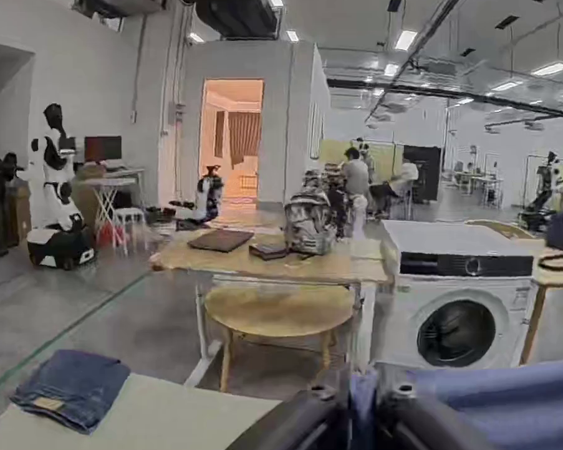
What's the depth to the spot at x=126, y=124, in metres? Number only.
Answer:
5.731
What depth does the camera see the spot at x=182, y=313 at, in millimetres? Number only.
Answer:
2565
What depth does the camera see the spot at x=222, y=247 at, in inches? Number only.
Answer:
63.8
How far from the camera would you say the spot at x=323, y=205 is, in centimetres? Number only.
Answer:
157.9
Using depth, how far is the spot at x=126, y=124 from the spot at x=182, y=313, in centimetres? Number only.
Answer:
440.7
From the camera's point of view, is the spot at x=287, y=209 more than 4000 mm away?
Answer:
No.
